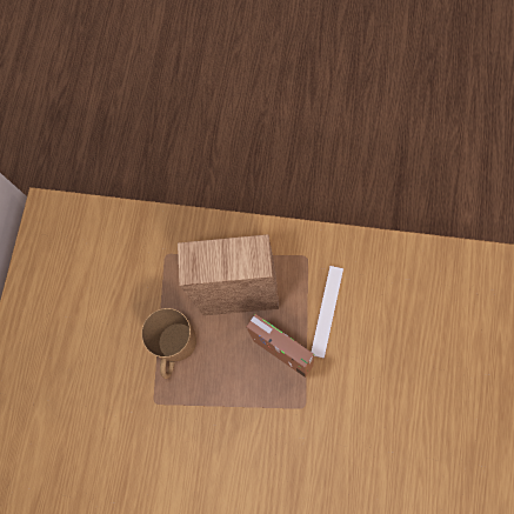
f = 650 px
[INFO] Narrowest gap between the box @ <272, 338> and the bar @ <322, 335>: 0.013 m
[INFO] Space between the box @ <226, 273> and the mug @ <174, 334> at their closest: 0.026 m
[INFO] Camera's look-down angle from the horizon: 73°
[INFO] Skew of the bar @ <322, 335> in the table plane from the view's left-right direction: 76°
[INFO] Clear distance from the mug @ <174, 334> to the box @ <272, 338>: 0.099 m
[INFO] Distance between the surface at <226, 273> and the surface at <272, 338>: 0.138 m
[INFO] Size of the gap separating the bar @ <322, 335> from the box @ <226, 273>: 0.076 m
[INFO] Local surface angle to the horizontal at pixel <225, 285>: 88°
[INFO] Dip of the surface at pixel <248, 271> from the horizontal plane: 0°
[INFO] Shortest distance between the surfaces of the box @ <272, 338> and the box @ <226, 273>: 0.036 m
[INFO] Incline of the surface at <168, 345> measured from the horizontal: 0°
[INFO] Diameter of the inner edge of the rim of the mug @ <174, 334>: 0.082 m
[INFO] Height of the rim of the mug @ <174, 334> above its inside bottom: 0.104 m
